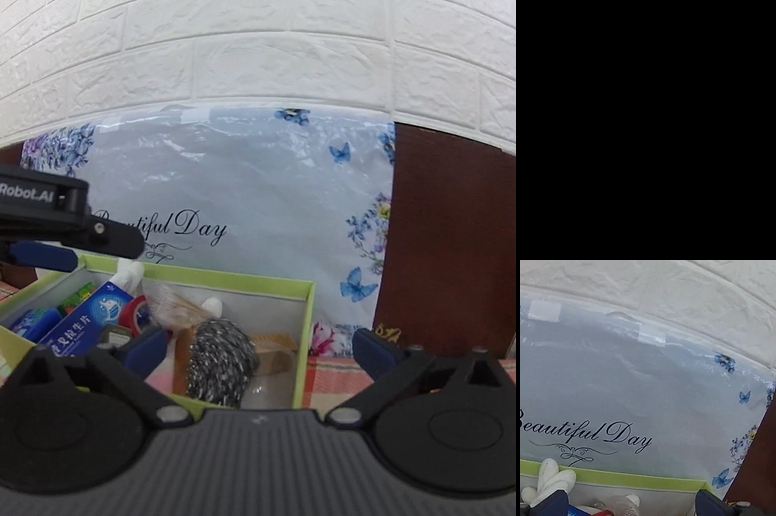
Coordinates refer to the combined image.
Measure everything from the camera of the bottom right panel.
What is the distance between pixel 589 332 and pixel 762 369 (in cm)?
22.8

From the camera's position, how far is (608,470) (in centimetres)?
28.2

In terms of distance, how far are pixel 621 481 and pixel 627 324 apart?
0.170 meters

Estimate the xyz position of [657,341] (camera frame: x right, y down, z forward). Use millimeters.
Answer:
(10, -47, 253)

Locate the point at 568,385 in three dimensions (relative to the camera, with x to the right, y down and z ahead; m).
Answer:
(-0.077, -0.004, 0.240)

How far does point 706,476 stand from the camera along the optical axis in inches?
12.92

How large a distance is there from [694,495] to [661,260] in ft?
0.939

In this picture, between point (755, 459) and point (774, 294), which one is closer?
point (774, 294)

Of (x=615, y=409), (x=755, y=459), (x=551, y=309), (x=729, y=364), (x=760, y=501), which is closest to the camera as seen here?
(x=551, y=309)

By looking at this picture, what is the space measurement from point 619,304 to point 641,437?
147mm

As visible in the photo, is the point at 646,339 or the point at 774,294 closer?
the point at 646,339

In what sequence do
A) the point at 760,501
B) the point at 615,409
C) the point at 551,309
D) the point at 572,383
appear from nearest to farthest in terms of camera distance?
1. the point at 551,309
2. the point at 572,383
3. the point at 615,409
4. the point at 760,501

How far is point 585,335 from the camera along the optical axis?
9.10 inches

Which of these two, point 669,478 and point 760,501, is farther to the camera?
point 760,501

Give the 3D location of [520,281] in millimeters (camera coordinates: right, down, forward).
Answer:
(-123, -112, 216)

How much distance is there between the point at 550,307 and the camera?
0.715 feet

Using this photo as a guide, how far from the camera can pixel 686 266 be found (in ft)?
0.840

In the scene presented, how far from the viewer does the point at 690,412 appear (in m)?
0.288

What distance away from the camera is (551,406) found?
24.0 centimetres

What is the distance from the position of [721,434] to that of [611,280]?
22.4cm

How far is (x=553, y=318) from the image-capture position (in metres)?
0.217

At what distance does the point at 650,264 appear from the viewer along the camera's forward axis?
0.246 meters

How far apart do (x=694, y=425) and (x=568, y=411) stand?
145 millimetres
